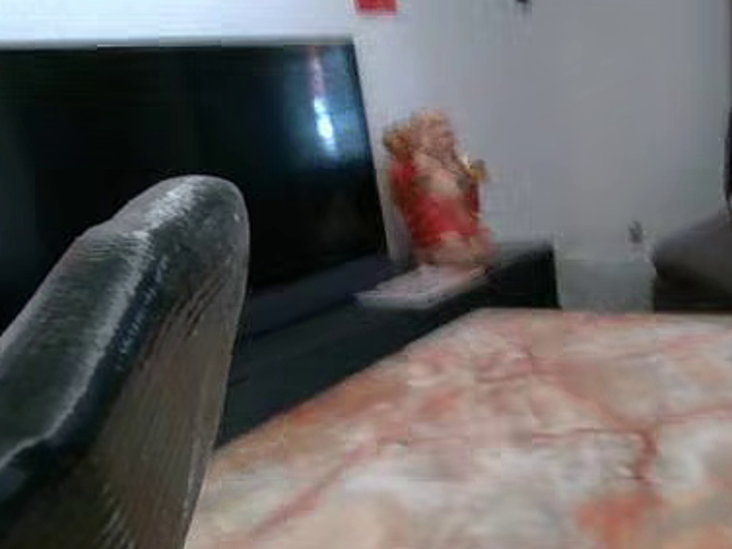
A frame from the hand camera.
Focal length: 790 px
Input: Which object, the surface at column 321, row 449 or the surface at column 16, row 338, has more distance to the camera?
Output: surface at column 321, row 449
Input: Depth to the surface at column 10, row 354, please. [mm] Just the number.
Output: 63
Input: what depth is the surface at column 222, row 497 at
[mm] Just the number.
Output: 629
Input: How far apart are the surface at column 10, row 354 and the surface at column 321, row 542 in real space, point to point? [mm] Just the number.
Output: 498
